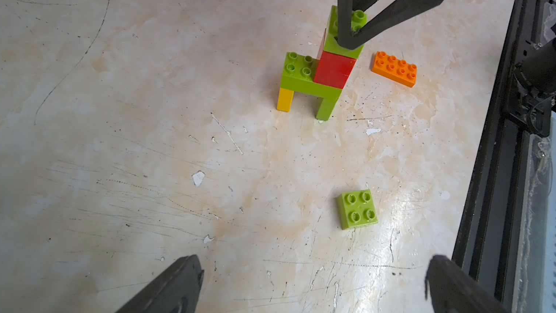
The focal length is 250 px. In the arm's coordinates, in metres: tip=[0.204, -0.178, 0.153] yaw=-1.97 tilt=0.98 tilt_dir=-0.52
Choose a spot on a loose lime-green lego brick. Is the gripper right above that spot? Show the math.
Loose lime-green lego brick: at (356, 209)
Spot straight below the gripper: (280, 273)
Gap right in the picture ≈ 0.071 m
Gap up in the picture ≈ 0.051 m
Picture right, in the arm's axes = (cos(yaw), sin(yaw)) = (cos(-1.97), sin(-1.97)) = (-0.389, -0.921)
Picture up, in the arm's axes = (-sin(yaw), cos(yaw)) = (0.921, -0.389)
Move = gap right * picture right + gap up * picture up = 0.071 * (-0.389, -0.921) + 0.051 * (0.921, -0.389) = (0.019, -0.085) m
New position = tip + move = (0.204, -0.178) + (0.019, -0.085) = (0.223, -0.263) m
Distance to move = sqrt(0.019^2 + (-0.085)^2) = 0.087 m
Lined up (within 0.02 m)? 0.087 >= 0.02, so no
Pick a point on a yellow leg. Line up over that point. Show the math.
Yellow leg: at (285, 99)
Spot straight below the gripper: (280, 273)
Gap right in the picture ≈ -0.005 m (measured in the arm's xy plane; from this camera angle, the point appears right of the landing spot)
Gap up in the picture ≈ 0.161 m
Picture right, in the arm's axes = (cos(yaw), sin(yaw)) = (cos(-1.97), sin(-1.97)) = (-0.389, -0.921)
Picture up, in the arm's axes = (-sin(yaw), cos(yaw)) = (0.921, -0.389)
Move = gap right * picture right + gap up * picture up = -0.005 * (-0.389, -0.921) + 0.161 * (0.921, -0.389) = (0.150, -0.058) m
New position = tip + move = (0.204, -0.178) + (0.150, -0.058) = (0.354, -0.236) m
Distance to move = sqrt(0.150^2 + (-0.058)^2) = 0.161 m
Lined up before moving (within 0.02 m)? 0.161 >= 0.02, so no
